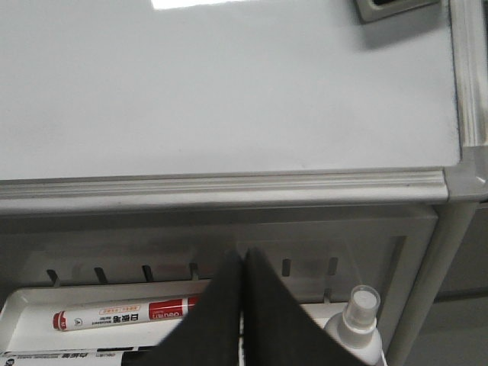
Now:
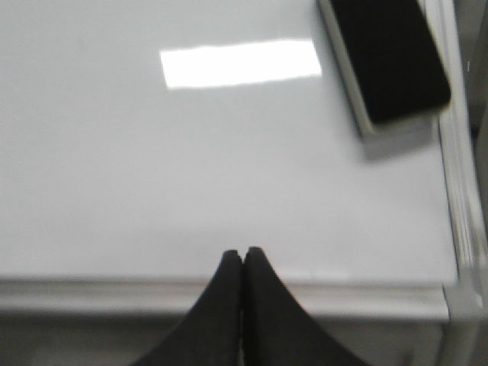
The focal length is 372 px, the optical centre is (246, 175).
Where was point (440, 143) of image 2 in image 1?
[451, 21]
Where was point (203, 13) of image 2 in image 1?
out of view
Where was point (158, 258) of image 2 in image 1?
[140, 163]
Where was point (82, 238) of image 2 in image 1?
[53, 145]
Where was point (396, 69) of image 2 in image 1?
out of view
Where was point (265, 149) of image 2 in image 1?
[252, 36]
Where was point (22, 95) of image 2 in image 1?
out of view
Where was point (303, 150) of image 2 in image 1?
[295, 36]
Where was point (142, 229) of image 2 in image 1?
[119, 132]
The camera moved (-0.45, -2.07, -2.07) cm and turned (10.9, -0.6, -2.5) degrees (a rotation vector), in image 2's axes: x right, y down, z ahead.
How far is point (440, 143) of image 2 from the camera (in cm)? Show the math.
Same point in image 1: (451, 21)
Lens distortion: small
Corrected for the turn = (451, 21) rotated by (-10.9, 0.6, 2.5) degrees = (449, 107)
Shift in y = 107 - 143 = -36 px
Pixels from centre = 107 - 175 = -68 px
Depth = (focal length * move down - pixels from centre * move ahead) / shift = (372 * (-2.07) - (-68) * (-2.07)) / (-36) = (-770.04 - 140.76) / (-36) = -910.8 / (-36) = 25.3 cm
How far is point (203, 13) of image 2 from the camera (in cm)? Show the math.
Same point in image 1: out of view, so can't triangulate
Estimated depth ~ 27.5 cm
